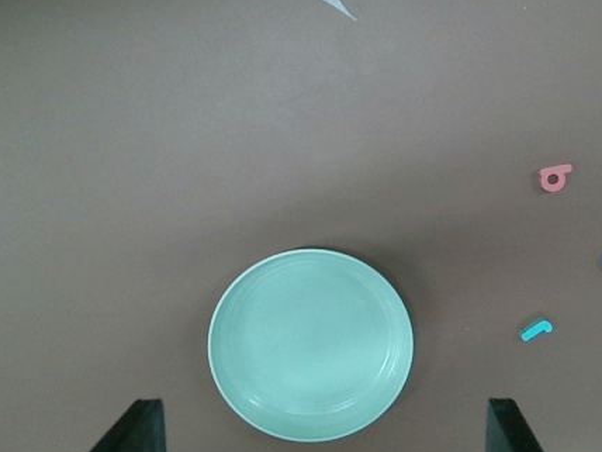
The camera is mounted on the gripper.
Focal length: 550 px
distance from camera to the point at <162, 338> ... 565 millimeters
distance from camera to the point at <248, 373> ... 558 millimeters
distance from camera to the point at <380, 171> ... 522 millimeters
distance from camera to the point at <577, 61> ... 491 millimeters
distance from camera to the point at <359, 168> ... 522 millimeters
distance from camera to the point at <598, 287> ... 532 millimeters
